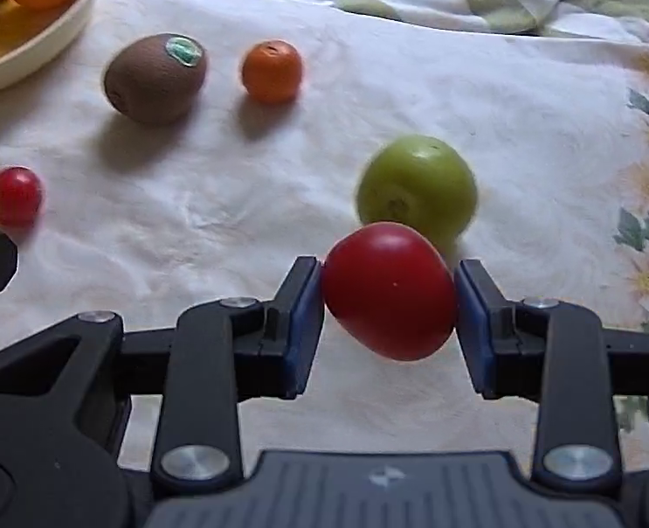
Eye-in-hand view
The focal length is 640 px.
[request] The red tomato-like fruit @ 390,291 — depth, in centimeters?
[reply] 13.1 centimeters
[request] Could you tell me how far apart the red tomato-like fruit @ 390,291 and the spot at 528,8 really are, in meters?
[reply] 0.614 meters
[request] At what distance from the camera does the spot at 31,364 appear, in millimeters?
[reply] 83 millimeters
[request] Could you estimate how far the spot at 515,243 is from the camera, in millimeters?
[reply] 291 millimeters
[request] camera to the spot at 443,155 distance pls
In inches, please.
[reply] 10.4 inches
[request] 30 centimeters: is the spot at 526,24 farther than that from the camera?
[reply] yep
